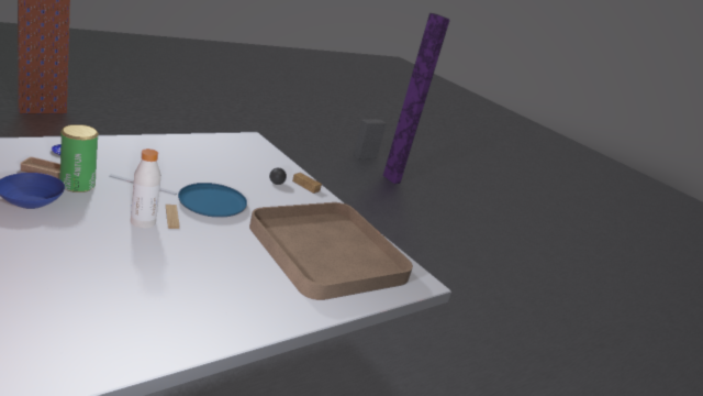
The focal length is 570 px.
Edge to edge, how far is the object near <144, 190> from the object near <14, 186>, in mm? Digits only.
125
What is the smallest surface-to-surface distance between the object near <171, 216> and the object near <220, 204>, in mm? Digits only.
8
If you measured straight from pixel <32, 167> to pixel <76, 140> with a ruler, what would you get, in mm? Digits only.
152
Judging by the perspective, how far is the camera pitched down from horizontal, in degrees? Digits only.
25
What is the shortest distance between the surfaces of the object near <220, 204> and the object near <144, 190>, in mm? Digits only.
70
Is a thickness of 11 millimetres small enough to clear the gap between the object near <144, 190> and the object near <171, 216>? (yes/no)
yes
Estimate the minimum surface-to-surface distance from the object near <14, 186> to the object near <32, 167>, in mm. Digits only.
54
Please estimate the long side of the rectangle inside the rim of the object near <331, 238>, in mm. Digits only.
274
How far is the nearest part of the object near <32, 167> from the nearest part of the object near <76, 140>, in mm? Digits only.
9
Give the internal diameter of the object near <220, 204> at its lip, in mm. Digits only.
141
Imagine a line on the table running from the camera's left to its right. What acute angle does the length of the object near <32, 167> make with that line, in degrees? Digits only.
3
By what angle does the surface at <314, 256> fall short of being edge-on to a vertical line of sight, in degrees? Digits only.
90
